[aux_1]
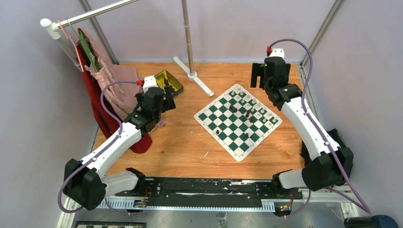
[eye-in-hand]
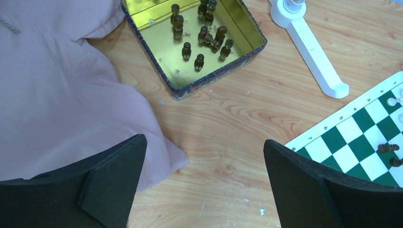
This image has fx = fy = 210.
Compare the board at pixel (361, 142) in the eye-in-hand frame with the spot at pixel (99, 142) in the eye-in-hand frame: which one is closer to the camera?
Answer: spot at pixel (99, 142) in the eye-in-hand frame
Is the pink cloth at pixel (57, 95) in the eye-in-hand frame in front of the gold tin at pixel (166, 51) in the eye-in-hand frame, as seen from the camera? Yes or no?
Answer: Yes.
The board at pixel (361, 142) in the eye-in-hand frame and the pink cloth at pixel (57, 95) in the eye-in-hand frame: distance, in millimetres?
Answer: 460
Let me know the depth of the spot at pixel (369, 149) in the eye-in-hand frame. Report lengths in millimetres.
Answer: 360
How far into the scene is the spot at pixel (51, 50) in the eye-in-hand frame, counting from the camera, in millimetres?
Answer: 227
